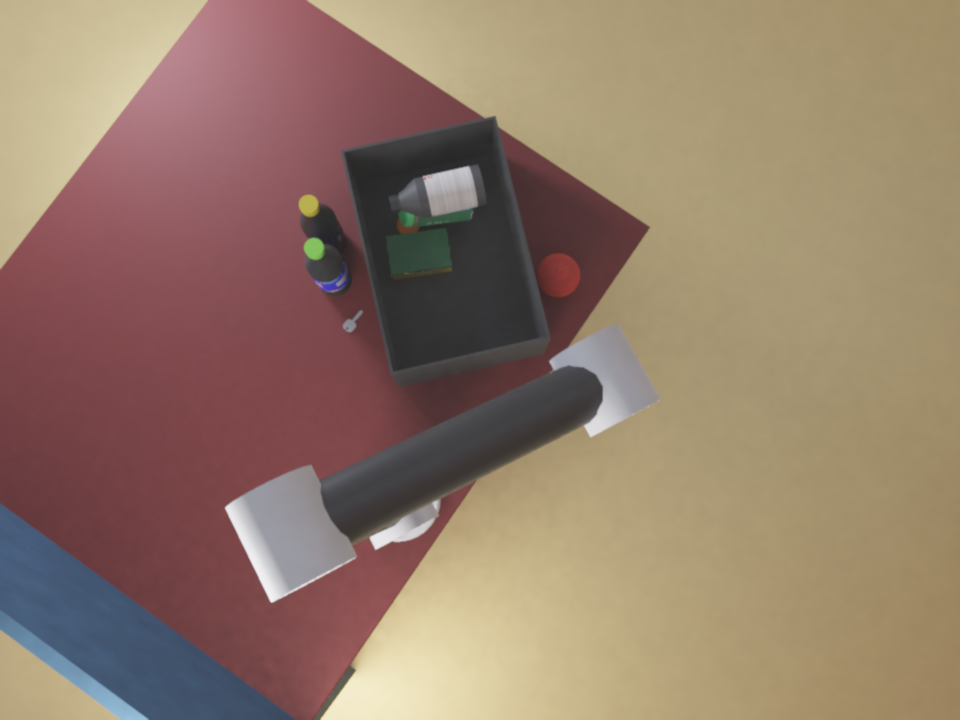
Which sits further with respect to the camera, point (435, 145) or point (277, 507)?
point (435, 145)

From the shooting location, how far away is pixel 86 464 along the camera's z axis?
174.5 centimetres

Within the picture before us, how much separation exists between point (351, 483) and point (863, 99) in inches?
73.94

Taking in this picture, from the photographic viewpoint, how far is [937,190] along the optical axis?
2446 mm

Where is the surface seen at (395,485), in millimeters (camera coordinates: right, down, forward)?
(-99, 147, 1179)

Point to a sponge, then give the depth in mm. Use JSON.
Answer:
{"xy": [419, 253], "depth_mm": 1753}

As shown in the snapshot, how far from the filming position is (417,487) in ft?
3.92

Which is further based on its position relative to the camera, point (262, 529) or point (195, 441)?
point (195, 441)

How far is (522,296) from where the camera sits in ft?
5.85

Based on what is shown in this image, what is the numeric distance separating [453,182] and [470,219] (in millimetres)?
167

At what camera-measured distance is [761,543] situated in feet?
7.64

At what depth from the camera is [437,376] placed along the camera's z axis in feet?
5.71

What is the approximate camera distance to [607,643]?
90.48 inches

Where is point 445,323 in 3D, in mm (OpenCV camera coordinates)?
(-61, -64, 1776)

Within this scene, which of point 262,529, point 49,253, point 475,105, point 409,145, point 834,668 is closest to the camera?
point 262,529

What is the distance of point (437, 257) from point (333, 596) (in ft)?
1.99

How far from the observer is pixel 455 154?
70.06 inches

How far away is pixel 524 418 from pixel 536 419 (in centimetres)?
1.7
